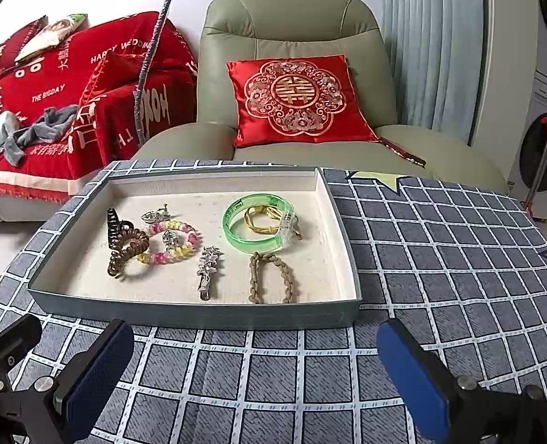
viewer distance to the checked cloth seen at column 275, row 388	0.174m
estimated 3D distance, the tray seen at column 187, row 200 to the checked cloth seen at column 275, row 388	0.257m
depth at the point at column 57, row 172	0.830m
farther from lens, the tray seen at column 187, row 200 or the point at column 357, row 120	the point at column 357, row 120
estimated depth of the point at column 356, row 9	0.922m
